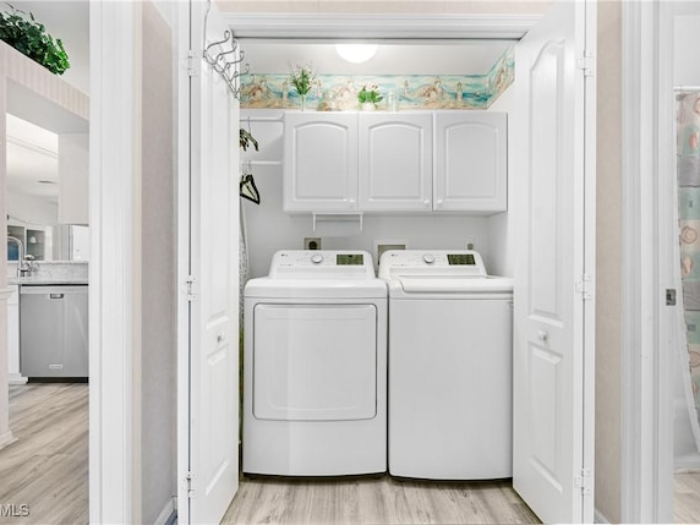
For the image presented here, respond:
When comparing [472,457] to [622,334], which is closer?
[622,334]

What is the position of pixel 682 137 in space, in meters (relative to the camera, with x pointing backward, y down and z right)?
(-1.79, -0.50, 1.33)

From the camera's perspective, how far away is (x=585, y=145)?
152 centimetres

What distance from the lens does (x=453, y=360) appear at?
6.87 ft

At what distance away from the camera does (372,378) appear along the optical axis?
2114mm

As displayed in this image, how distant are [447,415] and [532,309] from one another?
25.9 inches

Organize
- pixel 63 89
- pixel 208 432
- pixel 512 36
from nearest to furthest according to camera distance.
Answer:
pixel 208 432 → pixel 512 36 → pixel 63 89

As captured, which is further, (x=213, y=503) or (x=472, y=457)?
(x=472, y=457)

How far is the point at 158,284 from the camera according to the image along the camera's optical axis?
1.63 meters

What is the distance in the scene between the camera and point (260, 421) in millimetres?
2084

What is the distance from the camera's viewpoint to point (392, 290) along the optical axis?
2.13 metres

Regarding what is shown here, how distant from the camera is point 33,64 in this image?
252 cm

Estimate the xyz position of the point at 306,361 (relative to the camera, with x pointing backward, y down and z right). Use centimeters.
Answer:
(-209, 48, -21)

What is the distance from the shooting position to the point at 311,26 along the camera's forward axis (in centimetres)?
187

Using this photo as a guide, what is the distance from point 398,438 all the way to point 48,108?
306 cm

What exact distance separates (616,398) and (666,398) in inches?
6.2

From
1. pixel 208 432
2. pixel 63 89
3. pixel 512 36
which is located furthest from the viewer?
pixel 63 89

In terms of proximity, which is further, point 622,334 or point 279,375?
point 279,375

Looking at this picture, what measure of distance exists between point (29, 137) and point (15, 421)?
2.91 m

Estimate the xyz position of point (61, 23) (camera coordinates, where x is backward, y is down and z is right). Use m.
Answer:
(-2.53, -1.42, -1.72)

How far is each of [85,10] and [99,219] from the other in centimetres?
178

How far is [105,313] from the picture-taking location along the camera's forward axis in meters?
1.35

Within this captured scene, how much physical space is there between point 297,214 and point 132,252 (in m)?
1.52
